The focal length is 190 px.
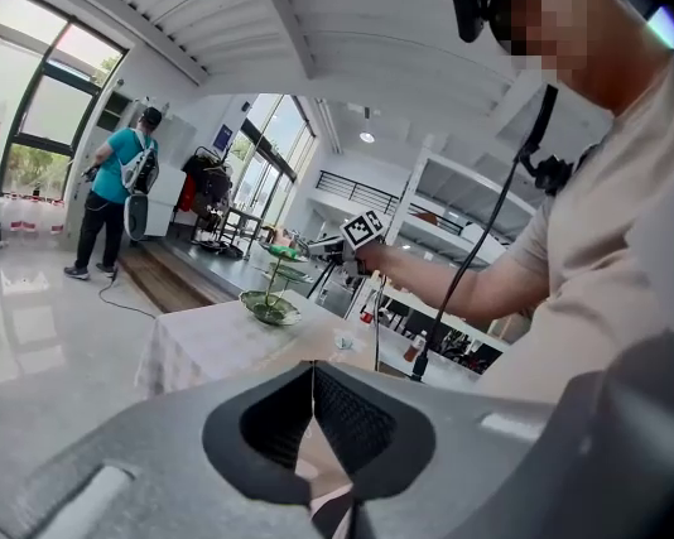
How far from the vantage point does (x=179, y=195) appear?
2.238m

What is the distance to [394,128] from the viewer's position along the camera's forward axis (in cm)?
517.9

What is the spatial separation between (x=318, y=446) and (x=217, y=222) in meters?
4.119

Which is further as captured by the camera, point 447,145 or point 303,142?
point 303,142

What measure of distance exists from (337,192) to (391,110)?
566.6cm

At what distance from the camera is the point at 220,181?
2557mm

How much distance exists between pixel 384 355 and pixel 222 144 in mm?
4127

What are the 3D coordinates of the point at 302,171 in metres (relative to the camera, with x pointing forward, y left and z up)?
(6.255, 1.177, 3.513)

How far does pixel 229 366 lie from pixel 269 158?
5.594m

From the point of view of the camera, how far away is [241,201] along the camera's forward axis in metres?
4.471

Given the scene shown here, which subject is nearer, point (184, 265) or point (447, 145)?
point (184, 265)

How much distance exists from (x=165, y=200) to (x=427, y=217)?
9.965ft

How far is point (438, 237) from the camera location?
1.017 meters

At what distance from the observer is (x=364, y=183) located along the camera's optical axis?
6.785m

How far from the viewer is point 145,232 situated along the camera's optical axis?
1829mm

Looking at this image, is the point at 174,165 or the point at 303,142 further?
the point at 303,142

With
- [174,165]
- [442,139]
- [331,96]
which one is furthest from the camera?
[442,139]

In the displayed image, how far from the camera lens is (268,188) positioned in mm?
5279

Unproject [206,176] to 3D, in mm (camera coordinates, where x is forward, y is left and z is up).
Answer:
(2333, 1953, 1441)

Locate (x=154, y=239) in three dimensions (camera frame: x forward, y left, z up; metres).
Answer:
(2.068, 2.662, 0.453)

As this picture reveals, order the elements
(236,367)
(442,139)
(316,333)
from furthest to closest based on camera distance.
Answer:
(442,139)
(316,333)
(236,367)

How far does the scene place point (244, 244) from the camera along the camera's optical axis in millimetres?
4144

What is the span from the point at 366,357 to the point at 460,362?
1538mm
